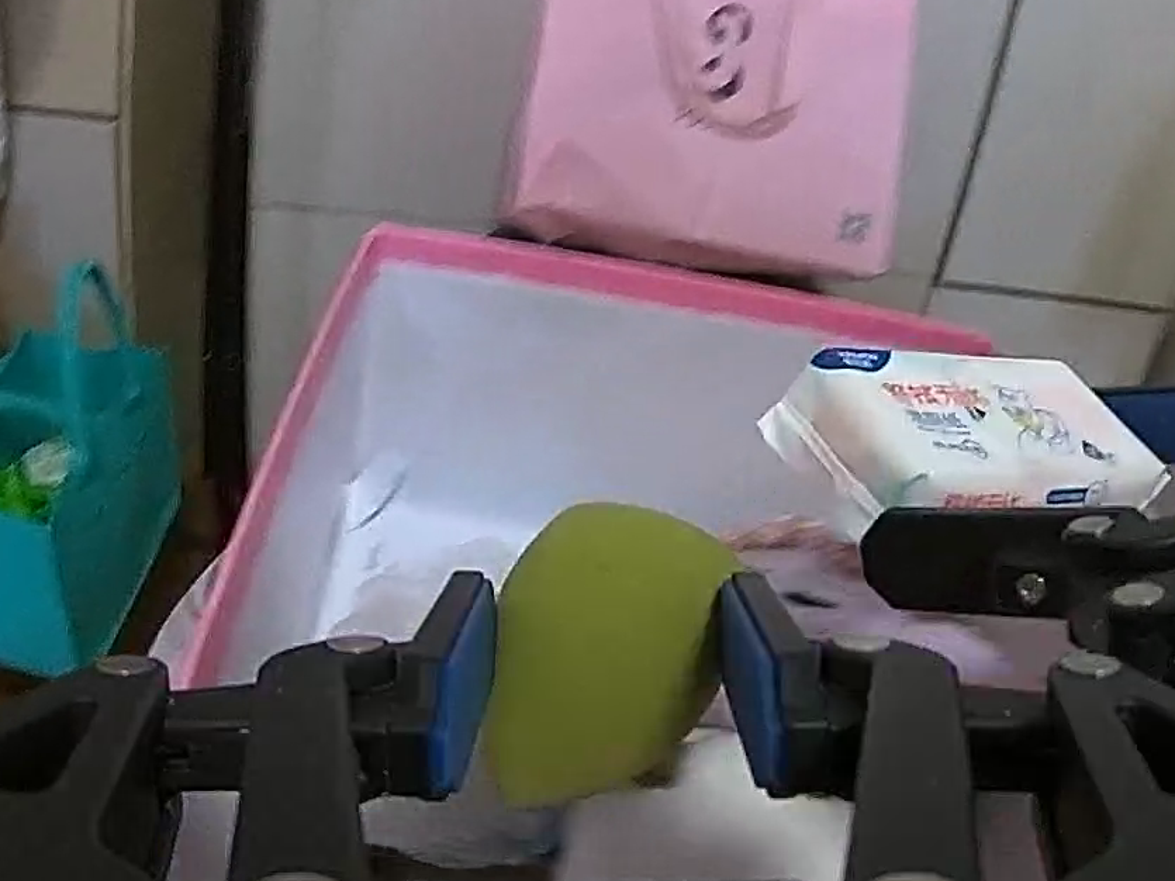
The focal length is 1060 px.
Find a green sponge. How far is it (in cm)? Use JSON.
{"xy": [604, 674], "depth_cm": 14.9}
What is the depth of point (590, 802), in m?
0.220
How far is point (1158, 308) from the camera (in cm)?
114.6
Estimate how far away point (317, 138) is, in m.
0.941
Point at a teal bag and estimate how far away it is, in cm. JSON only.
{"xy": [18, 591], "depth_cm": 74.9}
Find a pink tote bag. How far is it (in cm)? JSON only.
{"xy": [714, 109], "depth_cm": 84.2}
